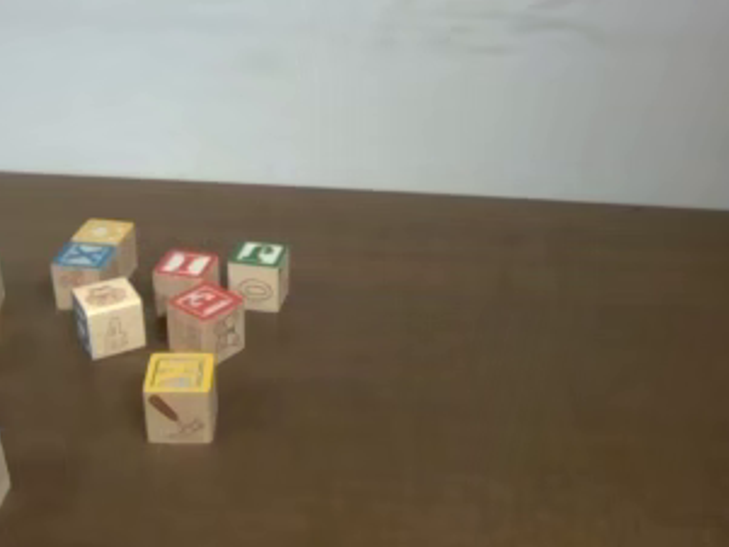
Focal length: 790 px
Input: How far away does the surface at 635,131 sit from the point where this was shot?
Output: Looks like 61.2 centimetres.
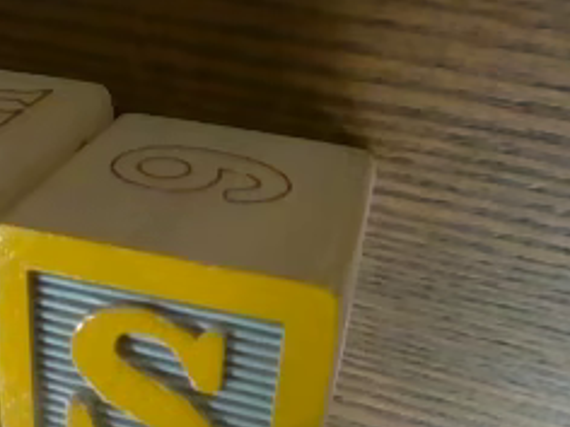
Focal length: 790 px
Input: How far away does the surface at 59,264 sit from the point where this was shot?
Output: Looks like 6.4 centimetres.
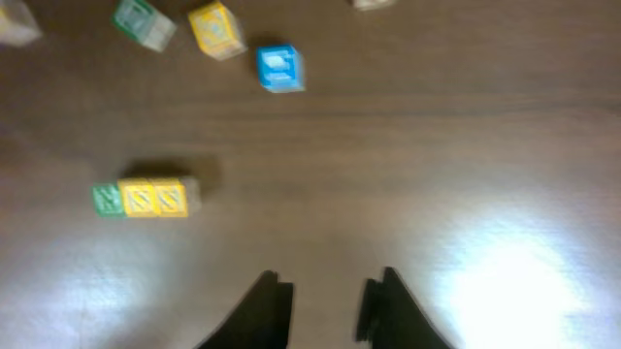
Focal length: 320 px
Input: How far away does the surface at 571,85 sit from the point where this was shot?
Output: Looks like 27.4 centimetres.
